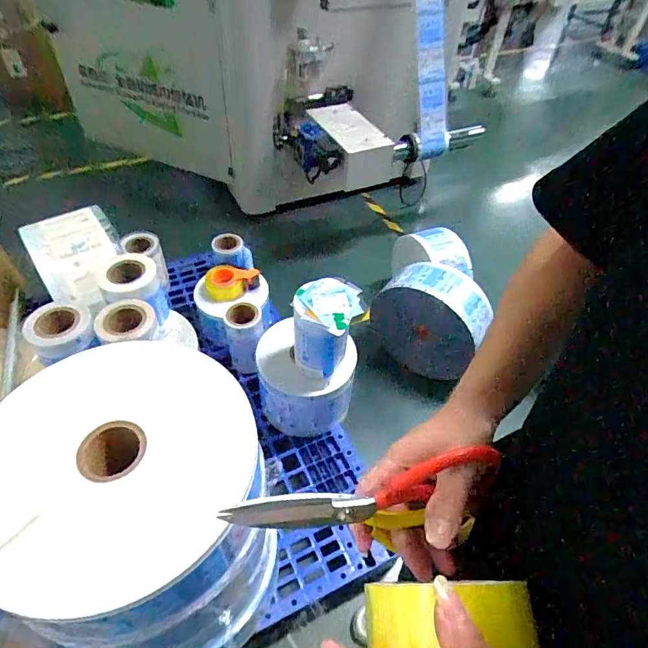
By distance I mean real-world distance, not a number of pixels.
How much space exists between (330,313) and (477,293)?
59.6 cm

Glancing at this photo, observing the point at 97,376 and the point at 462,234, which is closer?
the point at 97,376

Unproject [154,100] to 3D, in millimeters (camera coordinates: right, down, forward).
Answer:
(-644, -849, 1716)

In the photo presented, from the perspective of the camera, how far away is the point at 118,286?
109.1 cm

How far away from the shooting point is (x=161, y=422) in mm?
711

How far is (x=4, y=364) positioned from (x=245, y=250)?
2.642 feet

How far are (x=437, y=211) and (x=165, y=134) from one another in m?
1.44

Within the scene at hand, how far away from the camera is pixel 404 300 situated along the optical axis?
1.31m

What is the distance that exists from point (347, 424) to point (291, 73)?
1.33 meters

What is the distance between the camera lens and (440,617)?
0.24m

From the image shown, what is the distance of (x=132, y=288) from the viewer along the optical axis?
3.663ft

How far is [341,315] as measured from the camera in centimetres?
101.5

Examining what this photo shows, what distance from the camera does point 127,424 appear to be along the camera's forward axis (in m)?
0.65

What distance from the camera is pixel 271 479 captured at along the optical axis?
1.21 metres

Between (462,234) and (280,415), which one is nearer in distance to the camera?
(280,415)

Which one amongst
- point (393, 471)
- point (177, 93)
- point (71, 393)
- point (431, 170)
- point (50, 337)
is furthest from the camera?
point (431, 170)

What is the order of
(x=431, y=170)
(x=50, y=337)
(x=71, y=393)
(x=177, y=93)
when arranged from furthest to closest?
1. (x=431, y=170)
2. (x=177, y=93)
3. (x=50, y=337)
4. (x=71, y=393)

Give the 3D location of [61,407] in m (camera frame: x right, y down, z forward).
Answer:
(-0.383, 0.122, 0.660)

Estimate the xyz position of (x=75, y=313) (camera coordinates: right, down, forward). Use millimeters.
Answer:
(-555, -24, 1008)

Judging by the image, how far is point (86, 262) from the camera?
1184 millimetres

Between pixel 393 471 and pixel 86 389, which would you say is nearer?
pixel 393 471

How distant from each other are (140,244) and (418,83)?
113.4cm

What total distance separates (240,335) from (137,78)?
1.04 meters
